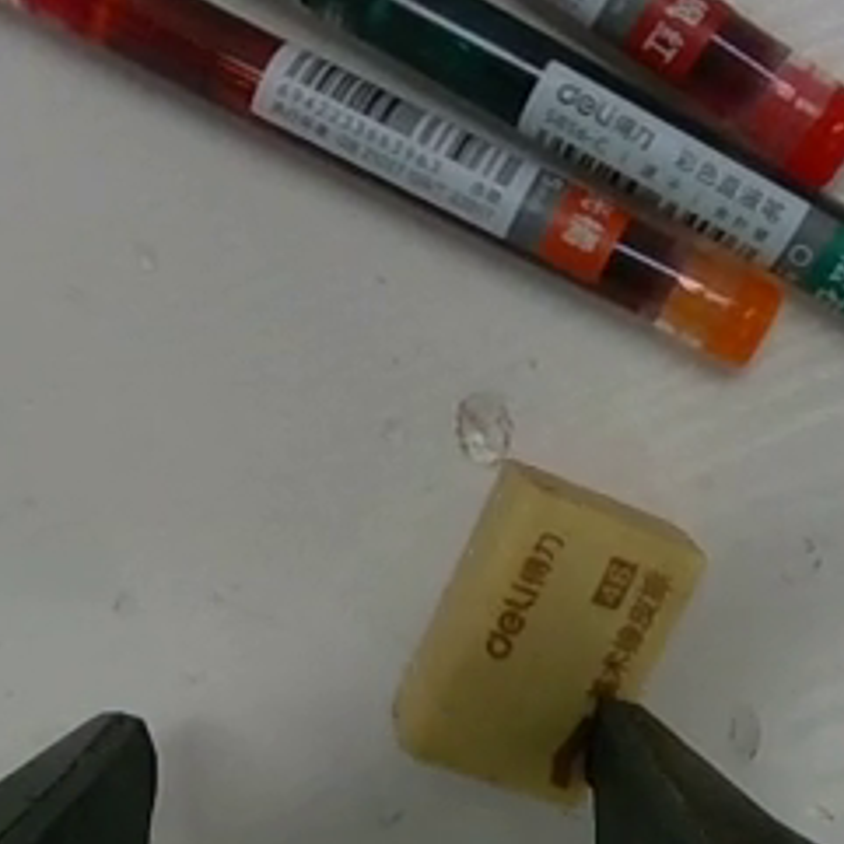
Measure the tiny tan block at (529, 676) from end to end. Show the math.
Real span ~ 3.5 cm
Endpoints: (481, 780), (611, 500)
Span in the image = sqrt((611 - 481)**2 + (780 - 500)**2) = 309 px
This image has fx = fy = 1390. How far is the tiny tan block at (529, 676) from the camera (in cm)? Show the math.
Depth = focal length * real span / span in the image = 1390 * 3.5 / 309 = 15.7 cm
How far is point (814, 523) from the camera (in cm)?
15.2
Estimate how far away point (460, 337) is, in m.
0.153
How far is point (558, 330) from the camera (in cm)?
15.1
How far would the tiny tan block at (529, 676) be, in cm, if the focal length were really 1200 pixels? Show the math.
Depth = focal length * real span / span in the image = 1200 * 3.5 / 309 = 13.6 cm
